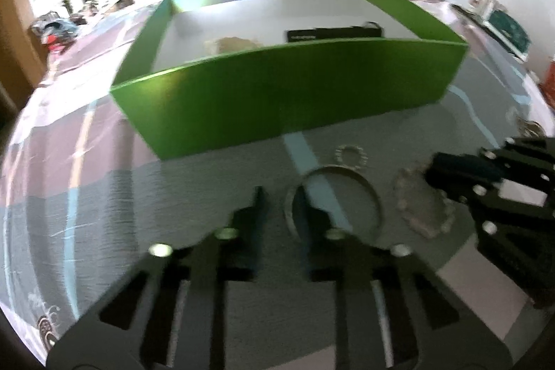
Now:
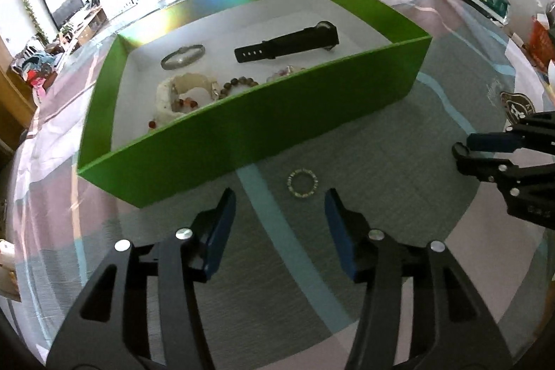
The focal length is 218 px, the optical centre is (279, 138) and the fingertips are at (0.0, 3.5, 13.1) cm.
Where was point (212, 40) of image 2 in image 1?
[258, 21]
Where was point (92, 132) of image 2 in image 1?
[135, 59]
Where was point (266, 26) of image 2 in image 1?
[314, 20]
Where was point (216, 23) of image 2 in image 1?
[264, 6]
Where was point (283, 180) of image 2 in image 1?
[330, 152]
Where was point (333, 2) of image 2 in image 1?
[378, 9]
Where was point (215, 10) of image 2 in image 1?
out of view
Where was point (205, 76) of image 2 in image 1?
[254, 43]
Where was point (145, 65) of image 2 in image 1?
[187, 31]
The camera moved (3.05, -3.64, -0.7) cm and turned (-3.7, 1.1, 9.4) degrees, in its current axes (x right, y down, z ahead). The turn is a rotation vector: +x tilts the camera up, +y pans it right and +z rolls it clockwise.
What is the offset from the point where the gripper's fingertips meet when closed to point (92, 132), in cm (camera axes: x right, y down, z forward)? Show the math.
Match in image 1: (135, 59)
Lens distortion: too large to triangulate
Depth by eye ≈ 11.8 cm
Right of the camera ≈ -14.0 cm
Down from the camera ≈ -0.4 cm
From the fingertips = (right, down, depth) - fingertips = (-14.0, -0.4, 11.8) - (0.0, 3.5, 13.1) = (-14.0, -3.9, -1.3) cm
Between the fingers? no
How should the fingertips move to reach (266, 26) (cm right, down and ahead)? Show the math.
Match in image 1: (314, 20)
Lens distortion: too large to triangulate
Depth by eye ≈ 26.9 cm
Right of the camera ≈ -1.7 cm
Down from the camera ≈ -15.1 cm
From the fingertips = (right, down, depth) - fingertips = (-1.7, -15.1, 26.9) - (0.0, 3.5, 13.1) = (-1.7, -18.6, 13.8) cm
Between the fingers? no
